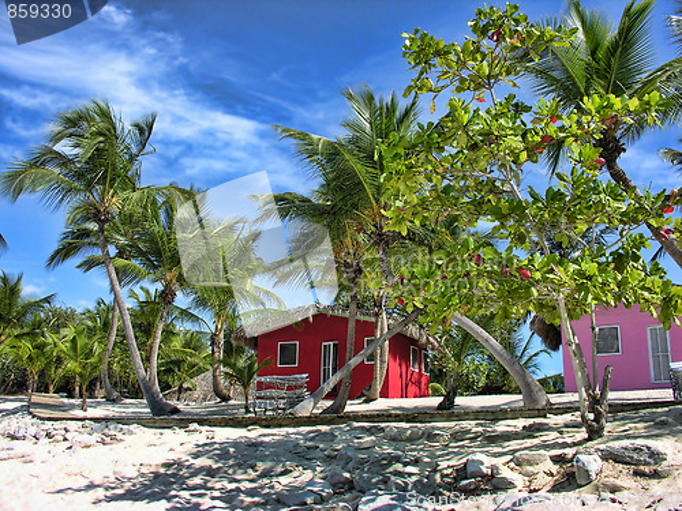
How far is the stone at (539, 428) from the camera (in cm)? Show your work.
Edges: (522, 427), (552, 427)
Physical span ~ 36.6 cm
Span in the image = 552 - 522 = 30 px
Focal length ~ 520 px
Distance from the camera = focal length * physical span / span in the image = 520 * 36.6 / 30 = 634.4 cm
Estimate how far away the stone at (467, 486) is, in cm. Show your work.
Edges: (456, 487), (479, 485)
Physical span ~ 21.1 cm
Span in the image = sqrt((479 - 456)**2 + (487 - 485)**2) = 23 px
Distance from the camera = focal length * physical span / span in the image = 520 * 21.1 / 23 = 477.0 cm
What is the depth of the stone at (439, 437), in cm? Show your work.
Edges: (426, 435), (449, 439)
Physical span ~ 29.6 cm
Span in the image = sqrt((449 - 426)**2 + (439 - 435)**2) = 23 px
Distance from the camera = focal length * physical span / span in the image = 520 * 29.6 / 23 = 669.2 cm
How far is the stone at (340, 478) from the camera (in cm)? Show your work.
Edges: (325, 479), (352, 479)
Physical span ~ 29.8 cm
Span in the image = 352 - 325 = 27 px
Distance from the camera = focal length * physical span / span in the image = 520 * 29.8 / 27 = 573.9 cm
